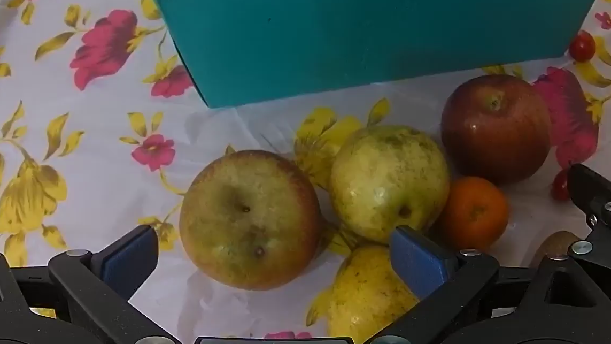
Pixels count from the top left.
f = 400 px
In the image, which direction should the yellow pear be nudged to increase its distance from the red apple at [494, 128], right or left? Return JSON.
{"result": "left"}

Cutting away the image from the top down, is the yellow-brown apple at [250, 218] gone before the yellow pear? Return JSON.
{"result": "yes"}

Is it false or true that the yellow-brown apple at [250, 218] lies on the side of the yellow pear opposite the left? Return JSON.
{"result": "false"}

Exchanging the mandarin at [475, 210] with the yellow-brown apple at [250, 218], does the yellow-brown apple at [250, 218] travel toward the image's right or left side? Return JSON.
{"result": "right"}

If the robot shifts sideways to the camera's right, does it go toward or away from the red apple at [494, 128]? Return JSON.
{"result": "toward"}

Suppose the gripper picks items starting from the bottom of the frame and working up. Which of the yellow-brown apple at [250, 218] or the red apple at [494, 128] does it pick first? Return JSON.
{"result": "the yellow-brown apple"}

